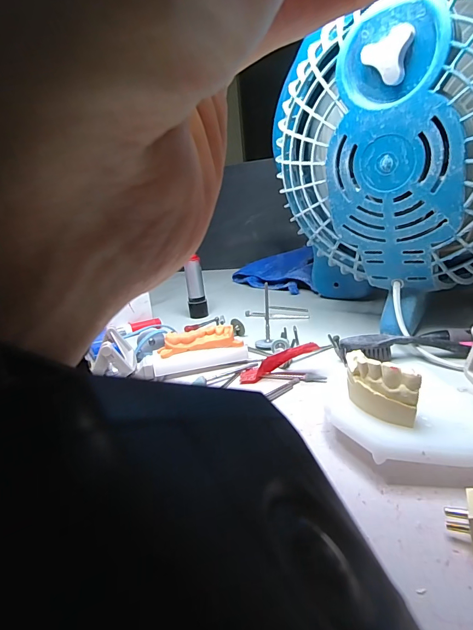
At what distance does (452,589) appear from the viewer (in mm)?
99

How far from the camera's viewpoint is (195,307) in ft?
1.205

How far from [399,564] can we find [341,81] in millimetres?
232

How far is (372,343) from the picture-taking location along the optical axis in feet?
0.742

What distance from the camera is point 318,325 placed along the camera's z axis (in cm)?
31.0

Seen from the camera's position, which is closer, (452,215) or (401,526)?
(401,526)

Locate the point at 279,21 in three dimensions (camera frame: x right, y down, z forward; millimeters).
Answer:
(10, -70, 87)

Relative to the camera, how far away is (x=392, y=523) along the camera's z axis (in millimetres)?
120

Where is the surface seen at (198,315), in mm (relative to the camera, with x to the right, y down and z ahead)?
(-39, 0, 370)

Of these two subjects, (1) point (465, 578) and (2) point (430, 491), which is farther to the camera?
(2) point (430, 491)

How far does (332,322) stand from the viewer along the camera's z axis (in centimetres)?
31.5

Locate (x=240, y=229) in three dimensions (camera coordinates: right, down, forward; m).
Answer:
(0.007, -0.139, 0.591)

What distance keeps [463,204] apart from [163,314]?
280mm

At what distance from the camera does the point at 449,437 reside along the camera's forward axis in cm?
13.5

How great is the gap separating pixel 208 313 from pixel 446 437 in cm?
26.6

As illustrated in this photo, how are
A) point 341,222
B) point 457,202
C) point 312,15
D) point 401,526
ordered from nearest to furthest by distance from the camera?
point 312,15 → point 401,526 → point 457,202 → point 341,222

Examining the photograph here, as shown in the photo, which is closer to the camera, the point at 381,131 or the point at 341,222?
the point at 381,131

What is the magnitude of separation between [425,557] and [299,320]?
227mm

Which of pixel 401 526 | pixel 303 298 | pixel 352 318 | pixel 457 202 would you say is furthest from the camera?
pixel 303 298

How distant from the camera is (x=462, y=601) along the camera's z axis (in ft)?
0.314

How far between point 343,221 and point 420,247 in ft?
0.164

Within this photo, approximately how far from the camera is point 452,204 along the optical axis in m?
0.201

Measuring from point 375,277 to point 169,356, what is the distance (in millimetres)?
155
